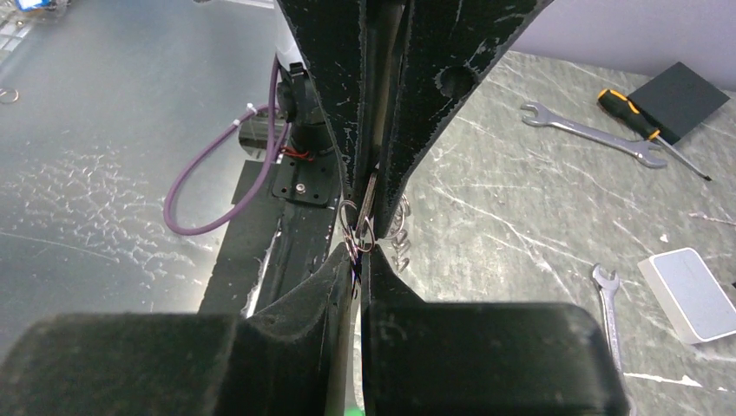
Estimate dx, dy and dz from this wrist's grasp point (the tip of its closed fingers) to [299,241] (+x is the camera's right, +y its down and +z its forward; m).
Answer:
(-0.083, 0.023, 0.294)

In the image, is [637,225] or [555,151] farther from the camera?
[555,151]

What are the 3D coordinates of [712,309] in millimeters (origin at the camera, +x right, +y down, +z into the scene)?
(392, 120, 433)

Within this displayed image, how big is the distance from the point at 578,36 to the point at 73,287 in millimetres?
804

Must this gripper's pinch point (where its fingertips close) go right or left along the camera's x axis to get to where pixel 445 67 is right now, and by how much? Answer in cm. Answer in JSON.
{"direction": "right", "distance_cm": 2.0}

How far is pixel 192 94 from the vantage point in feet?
1.738

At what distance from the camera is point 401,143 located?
0.097m

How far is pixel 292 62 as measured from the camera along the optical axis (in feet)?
1.204

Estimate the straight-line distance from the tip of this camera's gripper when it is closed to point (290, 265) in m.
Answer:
0.297

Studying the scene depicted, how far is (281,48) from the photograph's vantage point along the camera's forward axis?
36.7cm

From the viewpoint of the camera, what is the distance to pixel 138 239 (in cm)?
42.4

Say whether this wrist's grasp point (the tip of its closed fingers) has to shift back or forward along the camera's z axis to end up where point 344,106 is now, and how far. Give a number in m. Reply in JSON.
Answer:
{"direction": "back", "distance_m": 0.057}

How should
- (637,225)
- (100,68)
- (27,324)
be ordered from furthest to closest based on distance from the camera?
(100,68), (637,225), (27,324)

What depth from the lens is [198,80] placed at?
544 mm

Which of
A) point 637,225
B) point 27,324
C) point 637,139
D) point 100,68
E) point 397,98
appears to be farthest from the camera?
point 637,139

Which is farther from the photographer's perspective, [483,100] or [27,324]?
[483,100]

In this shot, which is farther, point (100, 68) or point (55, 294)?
point (100, 68)

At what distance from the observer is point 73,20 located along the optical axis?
1.895 feet

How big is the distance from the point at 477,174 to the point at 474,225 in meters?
0.080

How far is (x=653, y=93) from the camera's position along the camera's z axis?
0.595 meters

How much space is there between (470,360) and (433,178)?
48.4 centimetres

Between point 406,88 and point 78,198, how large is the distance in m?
0.507

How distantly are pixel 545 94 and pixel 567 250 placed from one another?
0.271 metres

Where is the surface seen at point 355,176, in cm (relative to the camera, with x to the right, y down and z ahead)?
(-0.6, -0.9, 11.4)

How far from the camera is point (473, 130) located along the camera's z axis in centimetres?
55.5

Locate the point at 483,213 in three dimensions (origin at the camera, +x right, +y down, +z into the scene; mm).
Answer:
(141, 9, 488)
